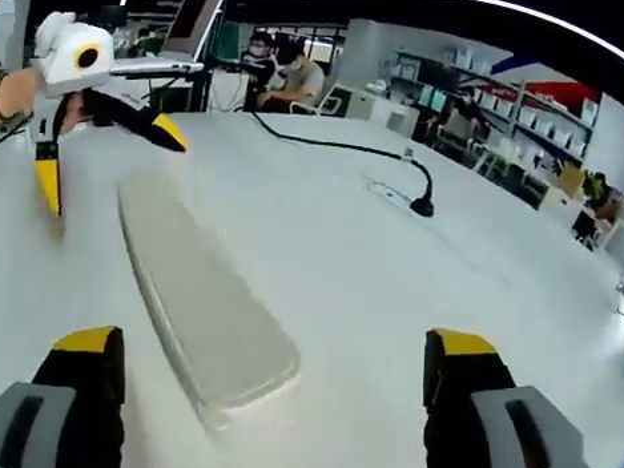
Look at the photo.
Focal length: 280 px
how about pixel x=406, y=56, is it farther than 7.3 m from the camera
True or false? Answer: False.
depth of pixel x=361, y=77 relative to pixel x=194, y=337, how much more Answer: That's about 4.64 m.
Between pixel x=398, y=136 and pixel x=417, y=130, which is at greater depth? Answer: The farther one is pixel x=417, y=130.
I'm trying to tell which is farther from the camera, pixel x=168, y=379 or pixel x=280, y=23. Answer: The more distant is pixel x=280, y=23.
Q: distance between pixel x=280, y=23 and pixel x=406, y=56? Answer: It's about 2.78 m.
